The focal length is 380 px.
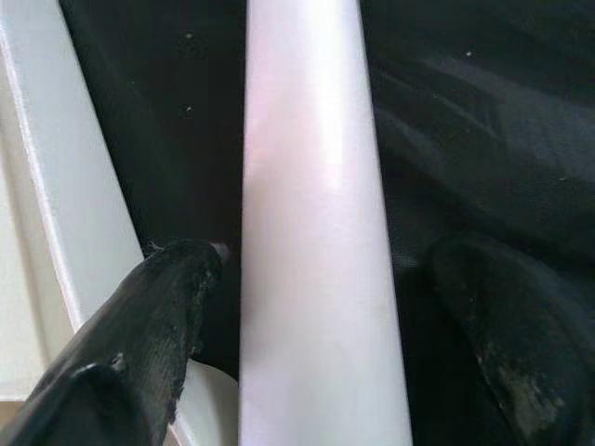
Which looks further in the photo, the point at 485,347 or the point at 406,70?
the point at 406,70

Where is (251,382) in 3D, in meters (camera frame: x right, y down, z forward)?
(-0.010, 0.034, 0.078)

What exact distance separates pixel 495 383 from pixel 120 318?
0.223ft

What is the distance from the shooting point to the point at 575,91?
3.84 inches

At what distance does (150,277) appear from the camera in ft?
0.232

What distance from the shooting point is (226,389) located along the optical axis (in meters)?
0.091

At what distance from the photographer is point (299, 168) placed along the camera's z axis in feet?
0.280

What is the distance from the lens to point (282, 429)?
71mm

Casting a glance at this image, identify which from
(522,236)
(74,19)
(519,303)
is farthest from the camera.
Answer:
(74,19)

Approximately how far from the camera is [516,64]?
103mm

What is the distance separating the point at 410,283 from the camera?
0.098m

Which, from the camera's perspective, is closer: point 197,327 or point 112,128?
point 197,327

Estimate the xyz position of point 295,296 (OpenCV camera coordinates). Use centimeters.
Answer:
(0.0, 1.6, 7.8)

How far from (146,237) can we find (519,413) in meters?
0.099

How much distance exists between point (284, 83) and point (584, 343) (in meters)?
0.079

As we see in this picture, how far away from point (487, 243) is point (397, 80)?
57mm

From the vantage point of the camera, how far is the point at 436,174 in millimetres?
103

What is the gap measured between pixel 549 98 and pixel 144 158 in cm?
11.8

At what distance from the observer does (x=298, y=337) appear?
75 millimetres

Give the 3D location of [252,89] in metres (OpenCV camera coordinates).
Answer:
(-0.012, -0.034, 0.100)

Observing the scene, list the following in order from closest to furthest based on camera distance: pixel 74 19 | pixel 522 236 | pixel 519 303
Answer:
1. pixel 519 303
2. pixel 522 236
3. pixel 74 19

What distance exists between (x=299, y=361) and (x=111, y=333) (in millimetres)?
35

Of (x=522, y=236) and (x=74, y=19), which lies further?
(x=74, y=19)
